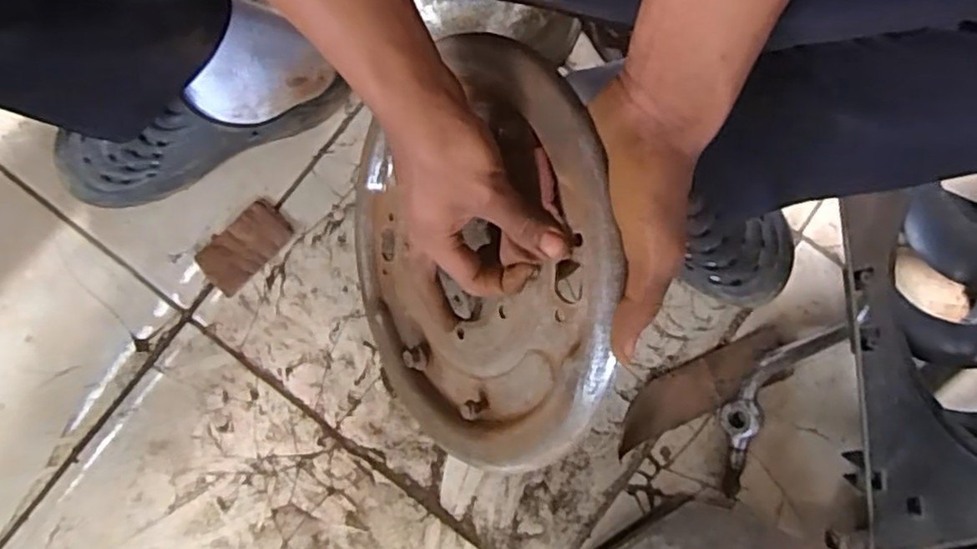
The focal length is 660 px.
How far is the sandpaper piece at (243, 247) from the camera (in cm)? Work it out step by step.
Edges: (208, 279), (280, 212)
Physical span ≈ 9.2 cm
Apparent span = sqrt((280 - 208)^2 + (279 - 212)^2) = 98 px
Depth = focal length * physical span / apparent span = 660 * 9.2 / 98 = 62.0 cm
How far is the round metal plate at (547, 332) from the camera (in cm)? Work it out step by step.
Edges: (448, 35), (531, 471)
Physical span ≈ 31.5 cm
Apparent span = sqrt((531 - 448)^2 + (471 - 35)^2) = 444 px
Depth = focal length * physical span / apparent span = 660 * 31.5 / 444 = 46.8 cm
